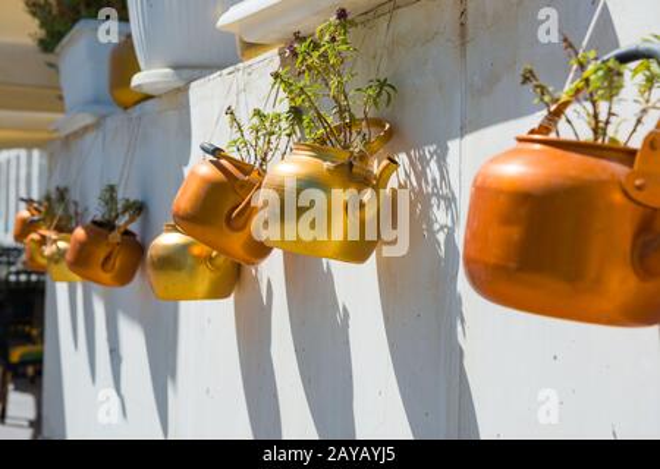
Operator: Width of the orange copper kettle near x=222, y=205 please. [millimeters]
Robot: Around 208mm across.
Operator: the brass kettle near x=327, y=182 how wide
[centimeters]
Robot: Best guess: 23.9cm.
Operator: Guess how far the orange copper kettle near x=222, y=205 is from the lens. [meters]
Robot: I'd say 2.413m.
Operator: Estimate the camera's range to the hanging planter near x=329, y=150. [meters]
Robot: Somewhere near 2.165m.
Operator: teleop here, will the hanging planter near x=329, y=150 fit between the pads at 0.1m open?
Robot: no
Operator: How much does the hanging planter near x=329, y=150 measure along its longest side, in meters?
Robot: Looks like 0.379m.
